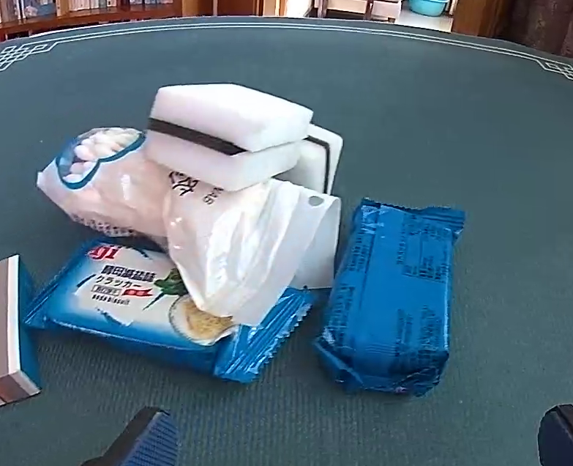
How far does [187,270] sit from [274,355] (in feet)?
0.156

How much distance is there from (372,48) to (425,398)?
351 millimetres

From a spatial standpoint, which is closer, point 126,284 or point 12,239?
point 126,284

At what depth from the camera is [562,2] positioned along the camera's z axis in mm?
681

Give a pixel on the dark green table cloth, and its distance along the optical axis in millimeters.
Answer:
(358,73), 362 millimeters

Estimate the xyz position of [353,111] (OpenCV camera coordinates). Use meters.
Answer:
(0.046, -0.088, 0.315)

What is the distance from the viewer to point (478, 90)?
36.0 centimetres

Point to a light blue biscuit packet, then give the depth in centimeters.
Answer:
[153,308], 16.1 centimeters

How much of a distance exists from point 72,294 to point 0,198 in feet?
0.442

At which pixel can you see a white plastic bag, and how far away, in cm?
(226, 234), 16.2 cm

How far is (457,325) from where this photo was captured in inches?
7.20

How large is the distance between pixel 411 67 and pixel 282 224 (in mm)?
285

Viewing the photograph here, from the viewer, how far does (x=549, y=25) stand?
0.721 metres

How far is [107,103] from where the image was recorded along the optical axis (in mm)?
323

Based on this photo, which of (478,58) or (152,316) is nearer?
(152,316)

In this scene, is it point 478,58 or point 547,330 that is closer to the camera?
point 547,330

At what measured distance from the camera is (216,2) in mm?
1267

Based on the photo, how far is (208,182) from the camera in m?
0.157

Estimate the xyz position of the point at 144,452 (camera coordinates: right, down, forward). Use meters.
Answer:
(-0.035, 0.050, 0.094)

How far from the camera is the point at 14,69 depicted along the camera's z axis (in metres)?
0.396

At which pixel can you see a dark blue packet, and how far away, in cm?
(394, 300), 16.5 cm
